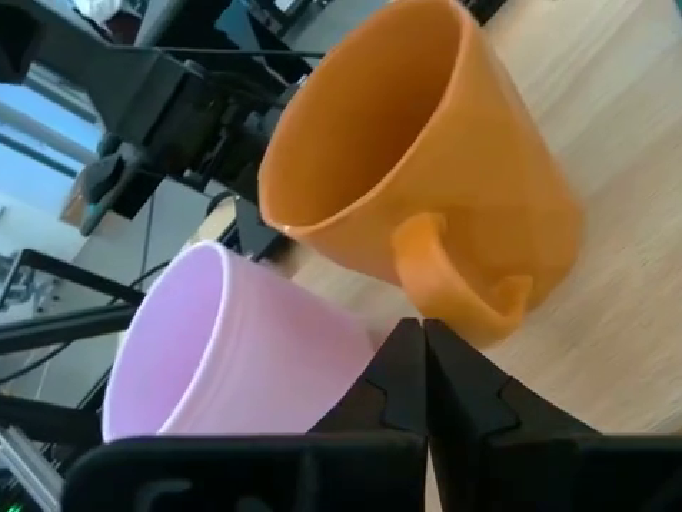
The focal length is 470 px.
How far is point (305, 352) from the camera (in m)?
0.186
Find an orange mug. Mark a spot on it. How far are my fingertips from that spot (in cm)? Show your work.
Where the fingertips would meet: pixel (429, 337), depth ≈ 10.9 cm
Orange mug: pixel (413, 185), depth ≈ 12.0 cm
Forward = object depth - fingertip depth = 12.0 - 10.9 = 1.1 cm
Right of the fingertips ≈ -0.3 cm
Down from the fingertips ≈ -3.7 cm
Straight-line distance = sqrt(forward^2 + right^2 + down^2) = sqrt(1.1^2 + (-0.3)^2 + (-3.7)^2) = 3.9 cm
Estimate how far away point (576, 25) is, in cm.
23.8
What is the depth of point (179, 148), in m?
0.355
